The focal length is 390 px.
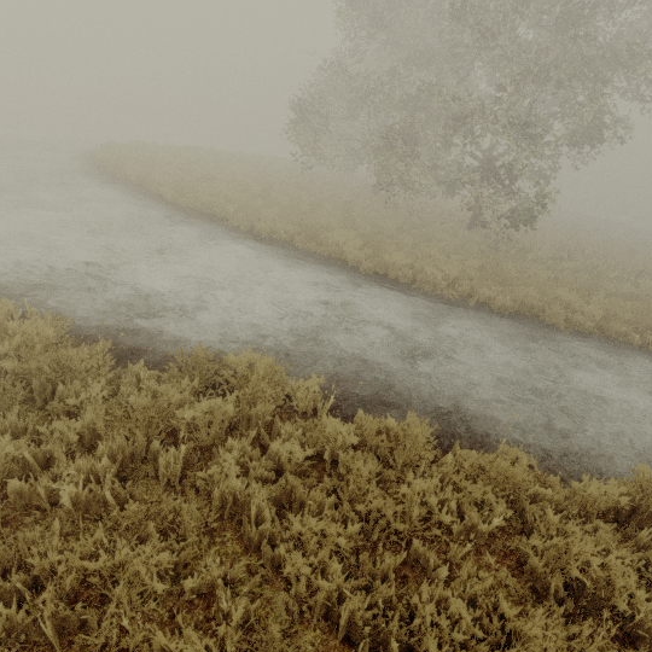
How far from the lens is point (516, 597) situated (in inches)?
139

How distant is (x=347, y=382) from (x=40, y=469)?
12.8 ft

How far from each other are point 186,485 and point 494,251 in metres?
14.1

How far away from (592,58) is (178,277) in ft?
49.8

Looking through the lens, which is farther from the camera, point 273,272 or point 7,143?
point 7,143

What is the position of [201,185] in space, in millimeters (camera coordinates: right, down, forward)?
(-5100, -5738, 15605)

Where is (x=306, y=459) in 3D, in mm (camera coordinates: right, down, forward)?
(-232, 1531, 4481)

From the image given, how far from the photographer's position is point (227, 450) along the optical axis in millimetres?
4100

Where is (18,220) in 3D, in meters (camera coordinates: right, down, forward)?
(-7.98, -2.75, 9.96)

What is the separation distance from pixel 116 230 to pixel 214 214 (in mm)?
3840

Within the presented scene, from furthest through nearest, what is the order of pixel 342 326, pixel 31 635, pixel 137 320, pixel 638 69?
pixel 638 69
pixel 342 326
pixel 137 320
pixel 31 635

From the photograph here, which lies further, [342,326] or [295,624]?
[342,326]

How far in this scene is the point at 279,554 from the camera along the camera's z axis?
329 cm

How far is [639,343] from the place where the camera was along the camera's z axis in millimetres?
10002

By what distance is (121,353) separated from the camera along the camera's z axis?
559cm

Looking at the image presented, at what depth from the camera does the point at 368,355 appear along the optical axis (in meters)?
7.06

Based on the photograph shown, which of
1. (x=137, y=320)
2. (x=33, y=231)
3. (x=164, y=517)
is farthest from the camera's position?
(x=33, y=231)

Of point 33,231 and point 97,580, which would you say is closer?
point 97,580

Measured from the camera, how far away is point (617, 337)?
408 inches

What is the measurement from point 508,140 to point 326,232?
701 cm

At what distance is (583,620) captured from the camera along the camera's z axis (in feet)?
11.4

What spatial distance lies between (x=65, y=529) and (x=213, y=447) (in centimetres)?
147
